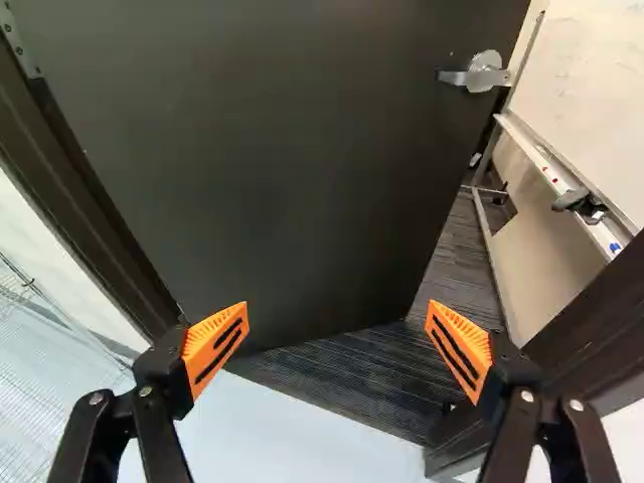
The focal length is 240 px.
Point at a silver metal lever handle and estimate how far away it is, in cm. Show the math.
Position in the image: (483, 74)
Edges: (470, 62), (478, 93)
Size in pixels = sqrt((478 - 470)^2 + (93 - 62)^2) = 32 px
Physical size: about 6.3 cm
Depth = focal length * physical size / size in pixels = 240 * 6.3 / 32 = 47.2 cm
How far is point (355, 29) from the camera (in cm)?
41.3
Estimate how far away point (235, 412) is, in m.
0.89
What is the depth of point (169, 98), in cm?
41.9
